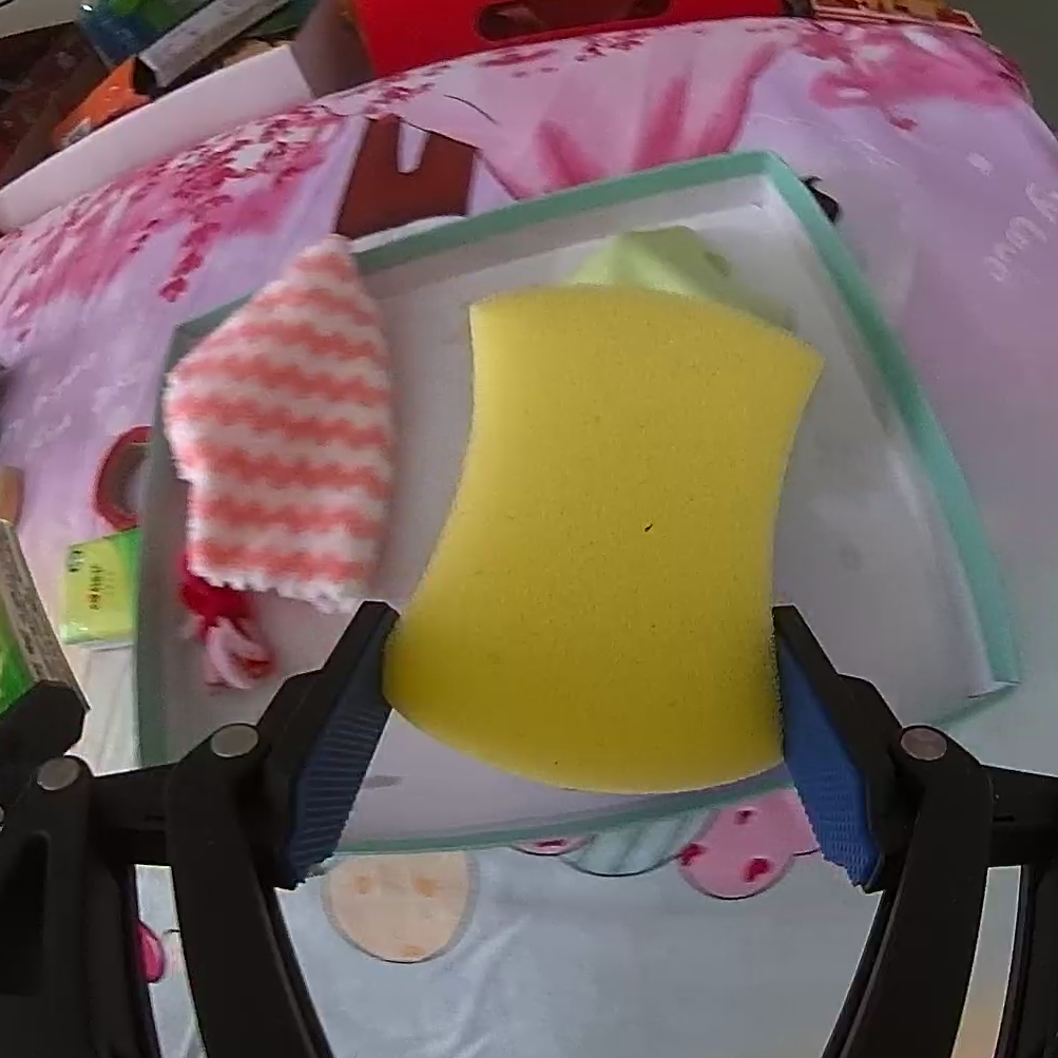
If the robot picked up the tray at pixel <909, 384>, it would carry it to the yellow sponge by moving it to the left in the frame.
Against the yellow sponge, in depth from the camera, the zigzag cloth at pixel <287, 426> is farther.
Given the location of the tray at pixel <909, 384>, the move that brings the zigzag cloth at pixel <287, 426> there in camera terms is 8.5 in right, 0.5 in up and 1.0 in back.
